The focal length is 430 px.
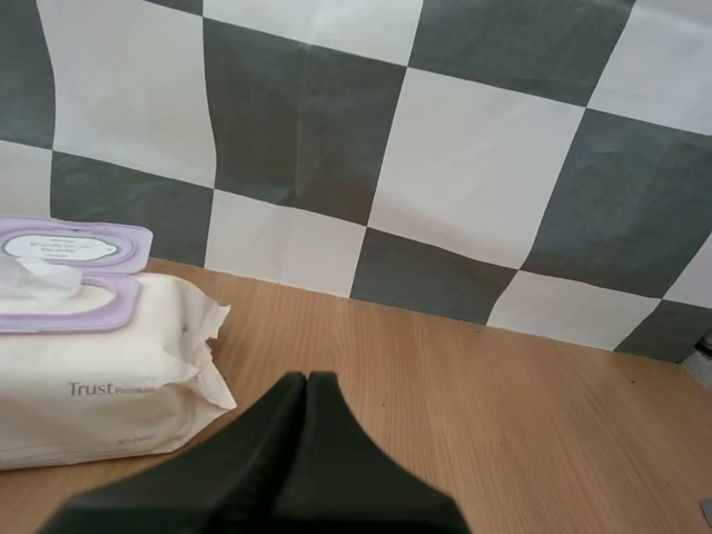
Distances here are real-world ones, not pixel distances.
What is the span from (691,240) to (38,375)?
0.520 m

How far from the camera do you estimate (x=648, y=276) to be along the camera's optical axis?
0.430 metres

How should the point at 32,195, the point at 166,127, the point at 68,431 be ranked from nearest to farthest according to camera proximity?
the point at 68,431, the point at 166,127, the point at 32,195

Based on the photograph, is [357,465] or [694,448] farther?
[694,448]

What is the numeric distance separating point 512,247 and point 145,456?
1.136 ft

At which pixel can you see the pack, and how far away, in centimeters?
(101, 373), 21.5 centimeters

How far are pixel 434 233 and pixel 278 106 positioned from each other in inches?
7.13

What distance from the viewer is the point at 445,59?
328mm

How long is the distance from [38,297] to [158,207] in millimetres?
205

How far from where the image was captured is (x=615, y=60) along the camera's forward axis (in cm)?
33.2

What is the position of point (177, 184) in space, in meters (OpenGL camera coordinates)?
(-0.176, 0.085, -0.417)

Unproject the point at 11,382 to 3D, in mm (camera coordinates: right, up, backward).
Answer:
(-163, -52, -201)

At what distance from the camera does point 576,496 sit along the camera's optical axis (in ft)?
0.986

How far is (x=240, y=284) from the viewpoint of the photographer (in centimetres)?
43.8

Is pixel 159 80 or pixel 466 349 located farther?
pixel 466 349

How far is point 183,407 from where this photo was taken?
0.241 metres

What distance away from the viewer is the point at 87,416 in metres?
0.211

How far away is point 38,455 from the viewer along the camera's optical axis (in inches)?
8.72
